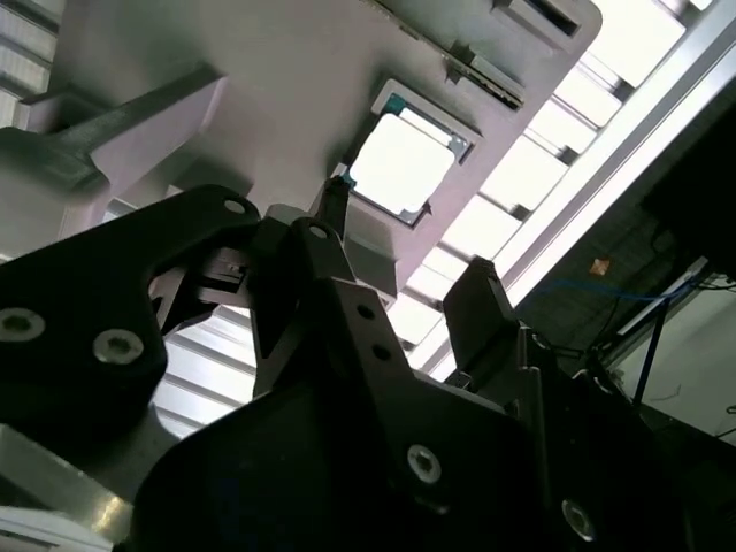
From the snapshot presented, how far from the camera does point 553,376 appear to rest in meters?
0.11

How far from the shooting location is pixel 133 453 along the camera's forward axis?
2.49 inches

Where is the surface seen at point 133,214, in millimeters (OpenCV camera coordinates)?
(-48, -12, 93)

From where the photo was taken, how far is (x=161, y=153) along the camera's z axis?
0.605 ft

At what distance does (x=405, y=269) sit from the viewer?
27.9cm

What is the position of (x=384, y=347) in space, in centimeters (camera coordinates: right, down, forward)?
(0.3, 1.4, 8.6)

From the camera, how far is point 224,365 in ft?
1.10

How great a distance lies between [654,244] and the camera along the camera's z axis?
1.19m

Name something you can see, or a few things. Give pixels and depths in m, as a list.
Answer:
- cpu [403, 167]: 0.229 m

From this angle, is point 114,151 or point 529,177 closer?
point 114,151

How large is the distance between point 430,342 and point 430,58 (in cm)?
18.2

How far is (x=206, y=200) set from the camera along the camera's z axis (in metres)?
0.11

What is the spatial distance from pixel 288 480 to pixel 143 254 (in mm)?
50

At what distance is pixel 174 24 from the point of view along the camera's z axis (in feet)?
0.69

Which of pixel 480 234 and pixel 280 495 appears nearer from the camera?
pixel 280 495

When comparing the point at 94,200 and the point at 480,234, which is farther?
the point at 480,234

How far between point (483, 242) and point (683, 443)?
1663 mm
